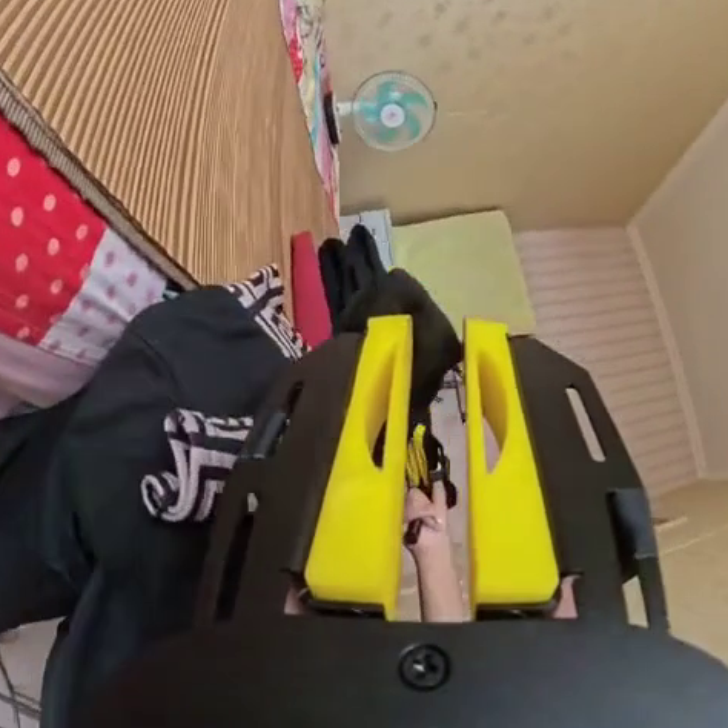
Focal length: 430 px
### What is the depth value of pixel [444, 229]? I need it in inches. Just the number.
111.8

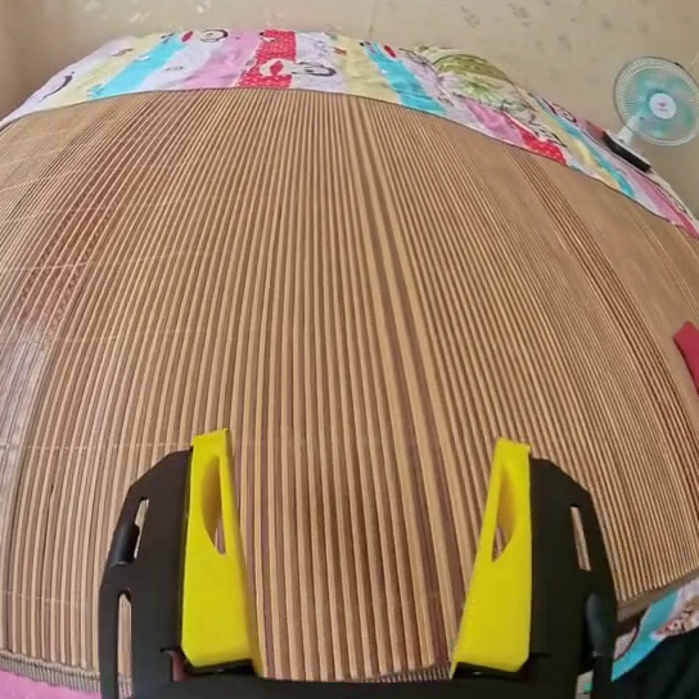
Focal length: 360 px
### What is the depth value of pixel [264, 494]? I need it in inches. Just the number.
8.1

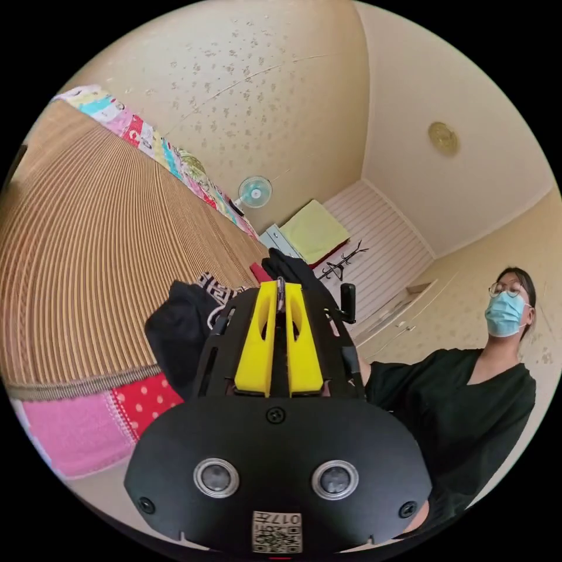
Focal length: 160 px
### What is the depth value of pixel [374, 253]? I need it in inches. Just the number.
105.1

